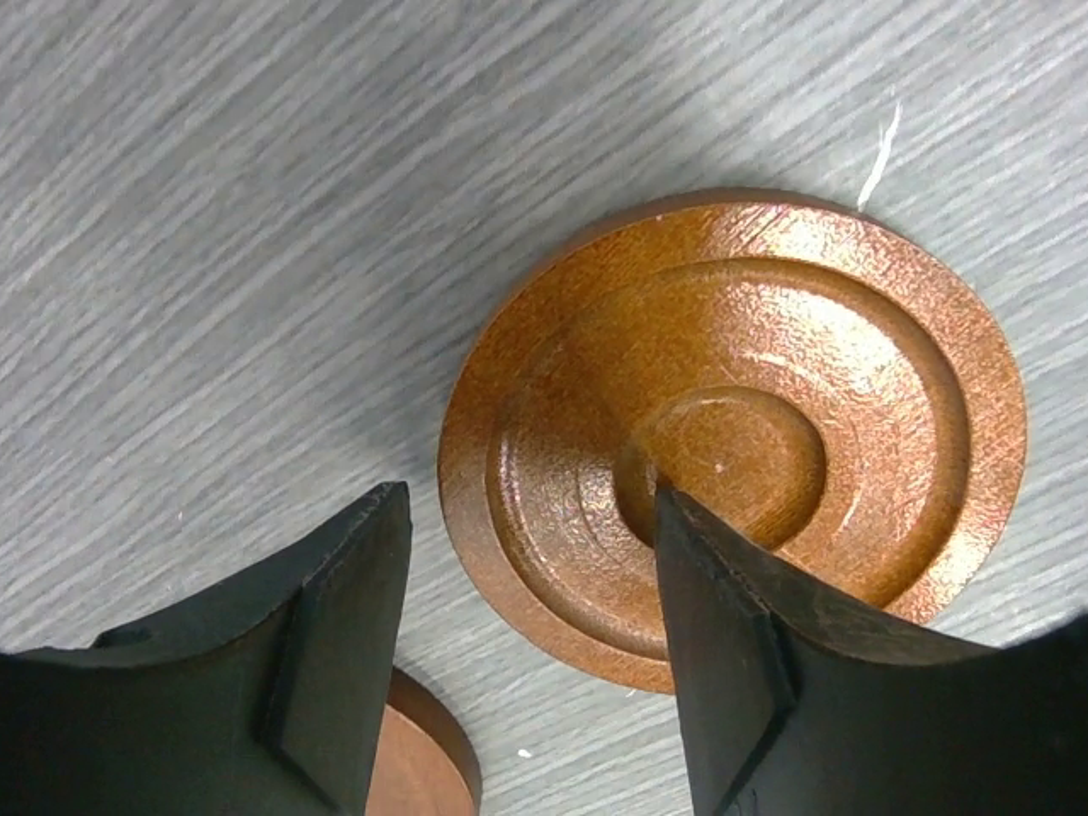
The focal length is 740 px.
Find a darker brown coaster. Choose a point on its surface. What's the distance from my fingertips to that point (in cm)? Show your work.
Where the fingertips would meet: at (529, 501), depth ≈ 14.9 cm
Darker brown coaster: at (745, 349), depth ≈ 13.1 cm
Forward = object depth − fingertip depth = 13.1 − 14.9 = -1.8 cm
Right of the fingertips ≈ 3.9 cm
Down from the fingertips ≈ -2.9 cm
Total distance = √(forward² + right² + down²) = √((-1.8)² + 3.9² + (-2.9)²) = 5.2 cm
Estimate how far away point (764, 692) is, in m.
0.075
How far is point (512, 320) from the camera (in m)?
0.132
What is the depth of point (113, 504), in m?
0.167
